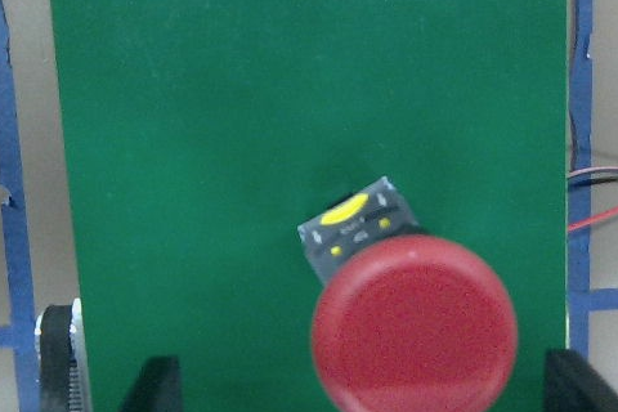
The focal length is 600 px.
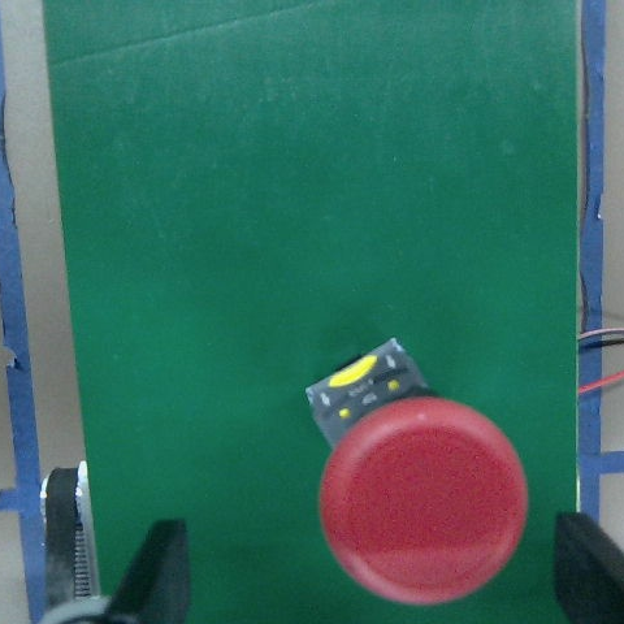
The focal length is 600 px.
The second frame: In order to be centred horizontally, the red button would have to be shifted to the left.
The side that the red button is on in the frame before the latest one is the right.
